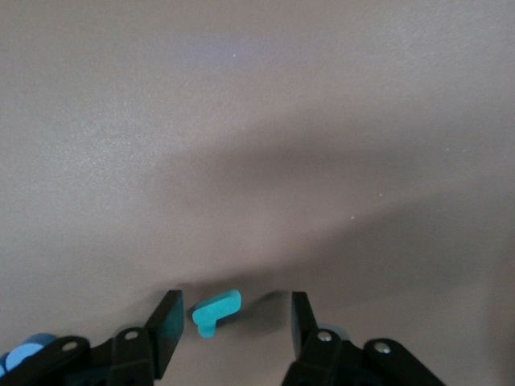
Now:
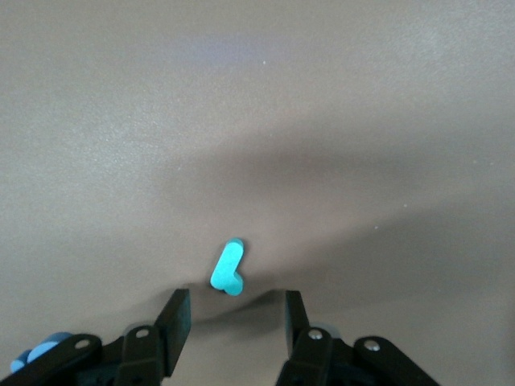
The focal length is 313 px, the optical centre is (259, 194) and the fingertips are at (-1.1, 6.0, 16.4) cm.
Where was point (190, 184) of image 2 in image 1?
[182, 181]
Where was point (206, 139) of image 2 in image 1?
[200, 136]
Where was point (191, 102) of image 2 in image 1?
[186, 100]
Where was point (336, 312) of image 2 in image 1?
[334, 309]
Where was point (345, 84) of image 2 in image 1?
[337, 80]
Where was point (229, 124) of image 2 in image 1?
[223, 121]
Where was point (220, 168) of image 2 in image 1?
[214, 164]
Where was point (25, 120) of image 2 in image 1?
out of view
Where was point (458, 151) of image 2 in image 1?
[448, 143]
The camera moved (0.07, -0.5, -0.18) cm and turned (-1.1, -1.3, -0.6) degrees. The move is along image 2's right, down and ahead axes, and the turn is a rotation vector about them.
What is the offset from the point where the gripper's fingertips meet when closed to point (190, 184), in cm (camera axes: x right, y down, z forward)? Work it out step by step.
Same point in image 1: (182, 181)
Lens distortion: small
With the camera's turn undone = (182, 181) rotated by (1.1, 1.3, 0.6) degrees = (190, 174)
Disparity in y = 174 − 184 = -10 px
Pixels from centre = 174 − 194 = -20 px
Depth = (focal length × move down − pixels from centre × move ahead) ÷ disparity = (313 × (-0.5) − (-20) × (-0.18)) ÷ (-10) = (-156.5 − 3.6) ÷ (-10) = -160.1 ÷ (-10) = 16.0 cm
Right of the camera = (x − centre x) × depth ÷ focal length = (190 − 259) × 16.0 ÷ 313 = -3.5 cm
Down from the camera = (y − centre y) × depth ÷ focal length = (184 − 194) × 16.0 ÷ 313 = -0.5 cm
From the fingertips = (right, down, depth) − fingertips = (-3.5, -0.5, 16.0) − (-1.1, 6.0, 16.4) = (-2.4, -6.5, -0.4) cm
Would closing now pinch that exact spot? no
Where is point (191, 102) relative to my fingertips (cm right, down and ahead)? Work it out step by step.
Same point in image 1: (186, 100)
Lens distortion: small
With the camera's turn undone = (186, 100) rotated by (1.1, 1.3, 0.6) degrees = (194, 93)
Disparity in y = 93 − 102 = -9 px, too small to triangulate
Estimated depth ≈ 14.9 cm
Right of the camera = (x − centre x) × depth ÷ focal length = (191 − 259) × 14.9 ÷ 313 = -3.2 cm
Down from the camera = (y − centre y) × depth ÷ focal length = (102 − 194) × 14.9 ÷ 313 = -4.4 cm
From the fingertips = (right, down, depth) − fingertips = (-3.2, -4.4, 14.9) − (-1.1, 6.0, 16.4) = (-2.1, -10.4, -1.5) cm
Would closing now pinch that exact spot? no
